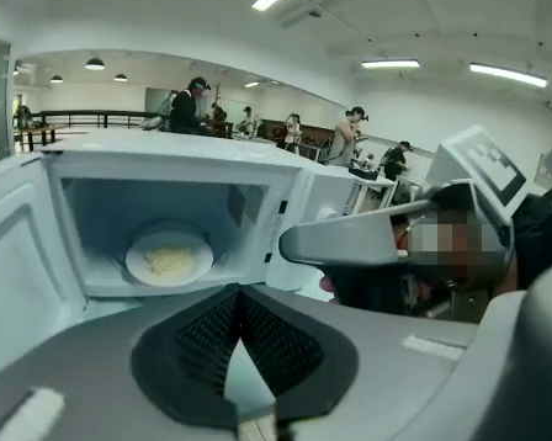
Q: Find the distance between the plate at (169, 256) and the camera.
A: 282 millimetres.
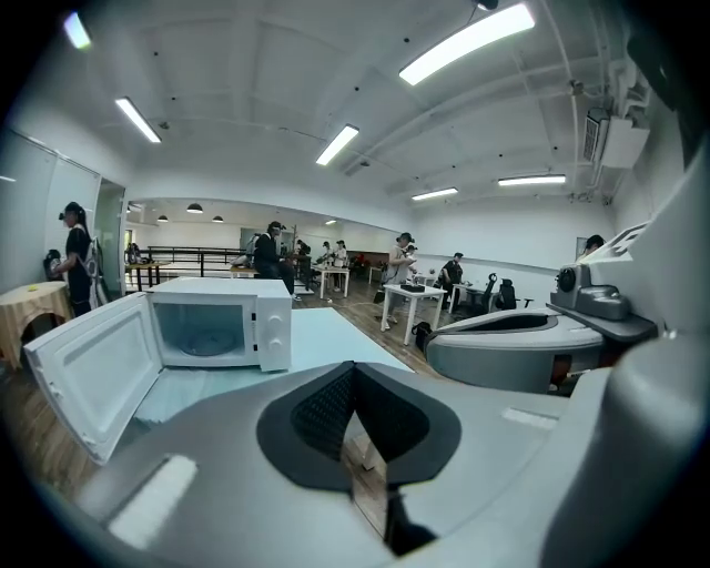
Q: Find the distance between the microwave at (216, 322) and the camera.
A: 550 millimetres.
